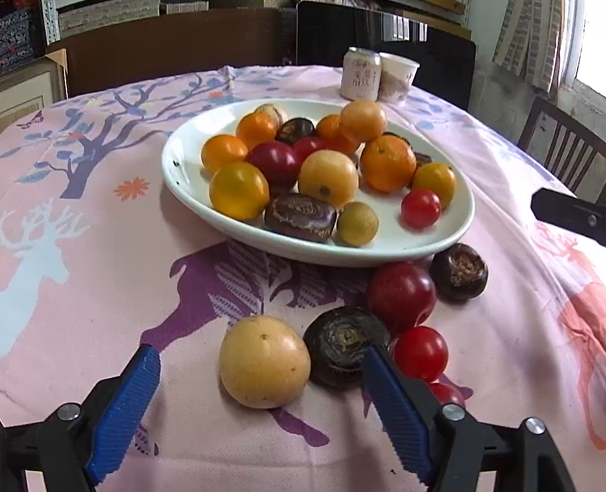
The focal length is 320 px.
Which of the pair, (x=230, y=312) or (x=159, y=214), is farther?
(x=159, y=214)

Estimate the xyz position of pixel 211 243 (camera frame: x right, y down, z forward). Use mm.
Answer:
(-60, -2, 202)

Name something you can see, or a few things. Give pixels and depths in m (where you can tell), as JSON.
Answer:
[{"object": "white plate", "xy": [183, 176]}, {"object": "red fruits", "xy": [401, 290], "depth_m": 0.153}, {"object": "yellow round fruit", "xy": [263, 362], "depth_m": 0.113}, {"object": "dark fruit", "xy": [344, 344], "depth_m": 0.138}]

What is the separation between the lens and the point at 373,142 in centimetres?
24.6

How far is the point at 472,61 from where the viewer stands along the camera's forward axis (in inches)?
49.49

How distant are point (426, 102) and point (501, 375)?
0.54 meters

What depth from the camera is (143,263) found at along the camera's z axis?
18.3 centimetres

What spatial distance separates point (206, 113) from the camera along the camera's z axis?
0.28m

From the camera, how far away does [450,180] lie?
231mm

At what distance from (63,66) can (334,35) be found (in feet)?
3.30

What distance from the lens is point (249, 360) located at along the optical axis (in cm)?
11.2

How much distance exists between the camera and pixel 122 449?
6.5cm

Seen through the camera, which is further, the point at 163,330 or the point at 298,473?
the point at 163,330

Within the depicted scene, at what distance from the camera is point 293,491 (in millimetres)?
102

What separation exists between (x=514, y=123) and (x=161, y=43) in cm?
163.8

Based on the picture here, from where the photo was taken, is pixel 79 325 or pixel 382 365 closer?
pixel 382 365

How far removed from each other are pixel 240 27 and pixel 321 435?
1.26m

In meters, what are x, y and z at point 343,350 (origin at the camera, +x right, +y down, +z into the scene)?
(0.019, 0.046, 0.136)
